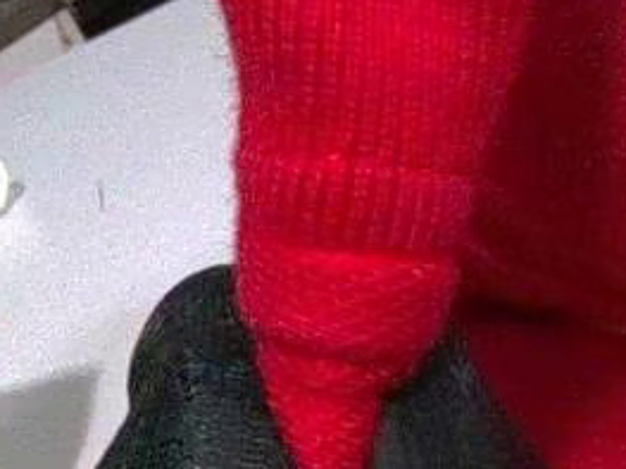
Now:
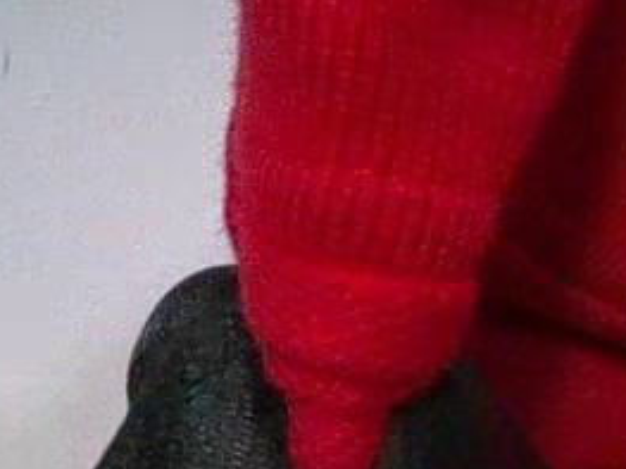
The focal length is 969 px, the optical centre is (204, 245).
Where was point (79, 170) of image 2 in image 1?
hidden
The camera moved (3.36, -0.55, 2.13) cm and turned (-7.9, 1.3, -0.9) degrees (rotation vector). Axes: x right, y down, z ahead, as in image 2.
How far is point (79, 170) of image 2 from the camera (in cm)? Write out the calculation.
In image 1: hidden, so can't triangulate
Depth: about 38.2 cm
